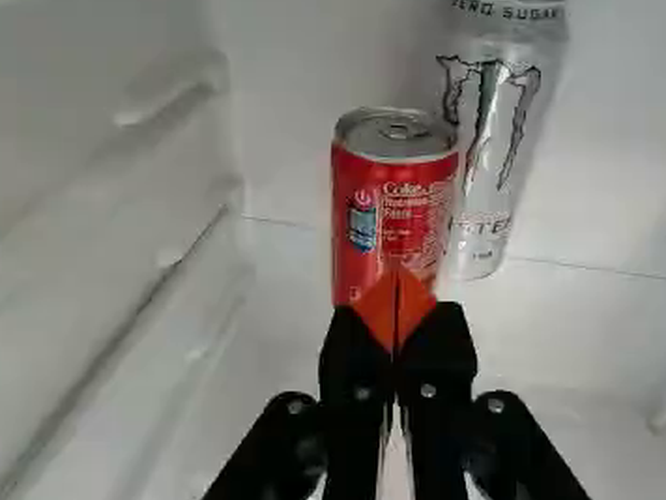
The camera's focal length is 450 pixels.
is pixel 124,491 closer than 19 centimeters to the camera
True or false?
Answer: False.
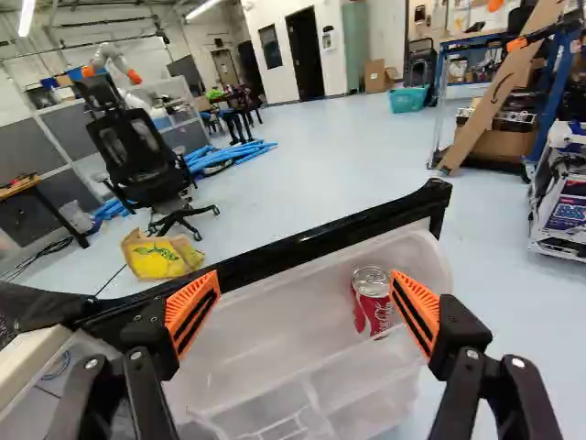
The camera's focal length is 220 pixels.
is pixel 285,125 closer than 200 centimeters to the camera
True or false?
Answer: False.
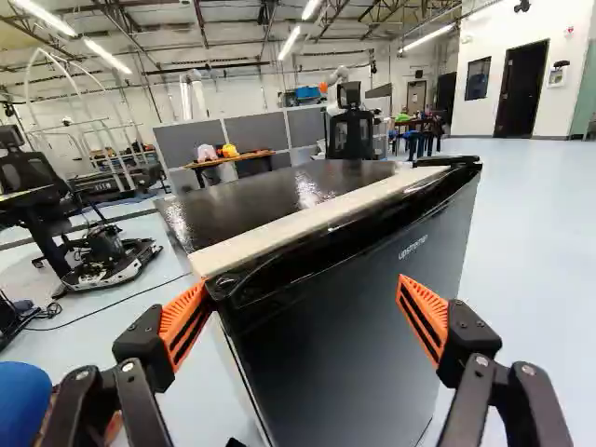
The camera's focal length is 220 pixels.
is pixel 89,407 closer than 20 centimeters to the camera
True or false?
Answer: True.
